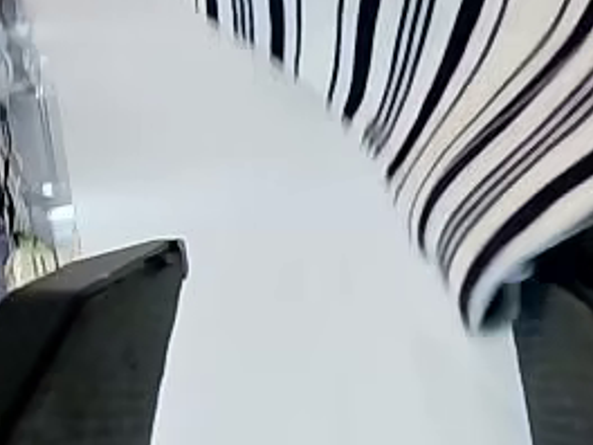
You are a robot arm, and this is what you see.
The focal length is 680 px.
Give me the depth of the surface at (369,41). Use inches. The camera is 4.2 in from the surface at (369,41).
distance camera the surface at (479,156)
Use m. That's 0.086 m.
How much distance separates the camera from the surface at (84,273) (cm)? The depth is 8.7 cm.
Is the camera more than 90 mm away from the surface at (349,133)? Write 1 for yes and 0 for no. 1
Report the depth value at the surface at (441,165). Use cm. That's 9.2 cm.
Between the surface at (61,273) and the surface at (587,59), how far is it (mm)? 67 mm or so.
